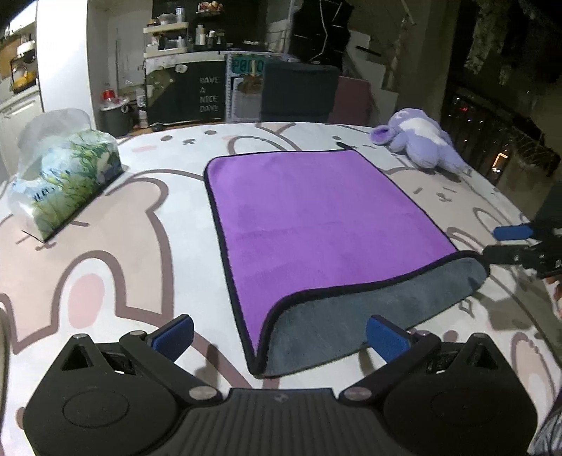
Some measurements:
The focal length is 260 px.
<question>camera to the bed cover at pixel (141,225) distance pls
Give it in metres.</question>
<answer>~0.270 m</answer>
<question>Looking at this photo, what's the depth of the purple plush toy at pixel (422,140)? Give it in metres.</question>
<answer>~0.446 m</answer>
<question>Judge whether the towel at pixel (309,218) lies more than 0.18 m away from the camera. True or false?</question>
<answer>True</answer>
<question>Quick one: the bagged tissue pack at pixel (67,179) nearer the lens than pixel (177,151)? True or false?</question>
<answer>True</answer>
